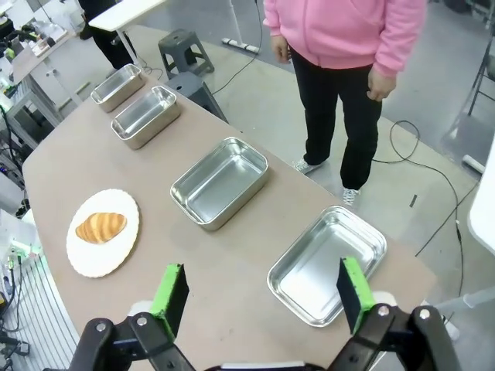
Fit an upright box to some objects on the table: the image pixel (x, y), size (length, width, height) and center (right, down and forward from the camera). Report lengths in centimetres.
- shallow metal tray: [305, 278], [18.5, 13.0, 4.6], [13.3, 13.3, 43.6] cm
- shallow metal tray: [211, 192], [18.9, 14.2, 5.5], [-4.8, -0.5, 55.8] cm

